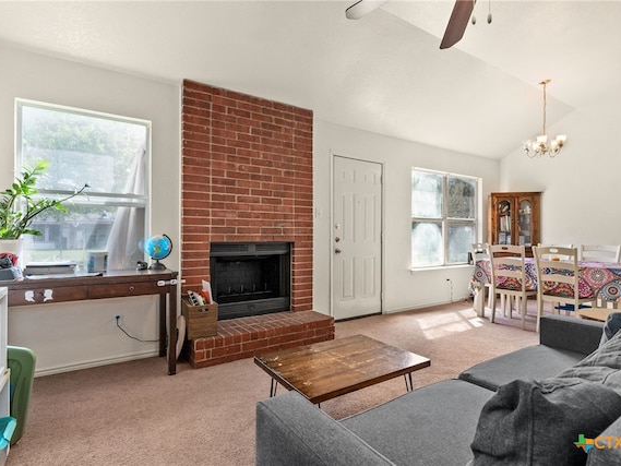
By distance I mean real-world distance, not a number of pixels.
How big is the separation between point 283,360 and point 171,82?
8.62ft

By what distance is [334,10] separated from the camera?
8.88 feet

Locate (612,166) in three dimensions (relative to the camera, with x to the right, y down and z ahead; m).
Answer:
(4.39, -0.97, 4.97)

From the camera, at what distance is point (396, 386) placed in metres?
2.42

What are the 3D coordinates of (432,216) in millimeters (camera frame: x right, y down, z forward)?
(1880, -251, 5323)

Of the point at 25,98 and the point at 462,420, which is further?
the point at 25,98

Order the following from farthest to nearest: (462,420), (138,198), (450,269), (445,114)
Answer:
(450,269) > (445,114) > (138,198) > (462,420)

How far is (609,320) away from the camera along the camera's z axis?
1507 millimetres

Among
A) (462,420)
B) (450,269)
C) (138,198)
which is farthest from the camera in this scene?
(450,269)

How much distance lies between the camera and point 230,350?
9.67ft

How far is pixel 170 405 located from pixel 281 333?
1139mm

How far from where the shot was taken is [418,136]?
485 centimetres

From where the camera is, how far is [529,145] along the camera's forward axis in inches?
176

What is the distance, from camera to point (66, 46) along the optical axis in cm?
263

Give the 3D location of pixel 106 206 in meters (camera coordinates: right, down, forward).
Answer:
(-1.74, -0.22, 3.02)

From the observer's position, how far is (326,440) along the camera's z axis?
878 mm

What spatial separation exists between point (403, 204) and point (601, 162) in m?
3.09

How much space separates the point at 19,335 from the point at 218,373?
147 centimetres

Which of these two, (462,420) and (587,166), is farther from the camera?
(587,166)

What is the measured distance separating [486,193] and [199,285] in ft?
16.5

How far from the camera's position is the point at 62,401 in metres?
2.28

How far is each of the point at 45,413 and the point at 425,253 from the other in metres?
4.61

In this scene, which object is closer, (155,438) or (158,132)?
(155,438)
